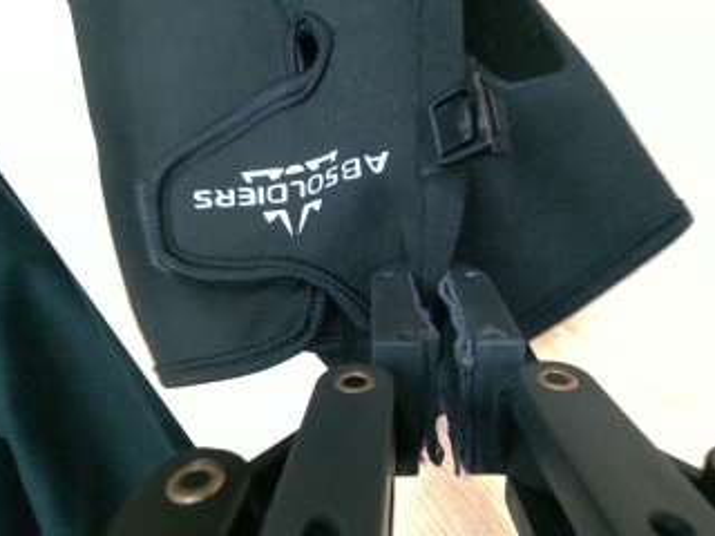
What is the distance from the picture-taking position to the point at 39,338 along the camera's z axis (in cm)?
17.9

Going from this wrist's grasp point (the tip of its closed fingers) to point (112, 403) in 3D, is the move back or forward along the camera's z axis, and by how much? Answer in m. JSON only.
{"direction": "forward", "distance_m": 0.069}

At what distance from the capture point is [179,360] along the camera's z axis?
0.11m

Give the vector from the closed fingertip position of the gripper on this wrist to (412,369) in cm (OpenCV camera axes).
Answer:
(-0.6, 0.9, -3.7)

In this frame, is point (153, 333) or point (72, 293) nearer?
point (153, 333)

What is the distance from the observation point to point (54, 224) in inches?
6.23

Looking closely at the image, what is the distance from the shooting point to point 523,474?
71mm

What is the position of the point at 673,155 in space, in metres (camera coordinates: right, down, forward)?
(0.074, -0.026, 0.109)

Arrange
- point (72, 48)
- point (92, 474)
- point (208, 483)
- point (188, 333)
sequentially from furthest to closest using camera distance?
point (92, 474), point (72, 48), point (188, 333), point (208, 483)

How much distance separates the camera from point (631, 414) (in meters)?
0.12

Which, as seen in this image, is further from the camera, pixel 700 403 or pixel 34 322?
pixel 34 322

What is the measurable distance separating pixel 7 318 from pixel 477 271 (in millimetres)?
171

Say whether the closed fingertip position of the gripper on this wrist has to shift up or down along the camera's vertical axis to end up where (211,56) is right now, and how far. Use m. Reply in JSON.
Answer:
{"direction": "up", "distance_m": 0.052}

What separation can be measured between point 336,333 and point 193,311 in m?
0.03

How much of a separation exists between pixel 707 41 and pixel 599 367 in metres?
0.08

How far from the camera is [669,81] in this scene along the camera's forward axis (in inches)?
4.37

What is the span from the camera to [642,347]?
114 millimetres

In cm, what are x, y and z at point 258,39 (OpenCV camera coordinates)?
(-2.1, -4.9, 10.5)

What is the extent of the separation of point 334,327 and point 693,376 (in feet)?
0.28

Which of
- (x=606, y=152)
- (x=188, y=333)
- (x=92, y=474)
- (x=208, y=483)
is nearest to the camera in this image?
(x=208, y=483)

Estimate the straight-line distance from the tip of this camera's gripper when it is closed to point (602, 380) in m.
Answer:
0.05

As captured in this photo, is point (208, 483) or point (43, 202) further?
point (43, 202)

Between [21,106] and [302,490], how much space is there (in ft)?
0.55

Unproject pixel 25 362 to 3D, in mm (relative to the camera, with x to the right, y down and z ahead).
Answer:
(-117, 34, 177)

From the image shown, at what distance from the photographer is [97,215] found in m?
0.15

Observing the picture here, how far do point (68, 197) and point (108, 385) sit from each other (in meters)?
0.07

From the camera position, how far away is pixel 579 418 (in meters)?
0.06
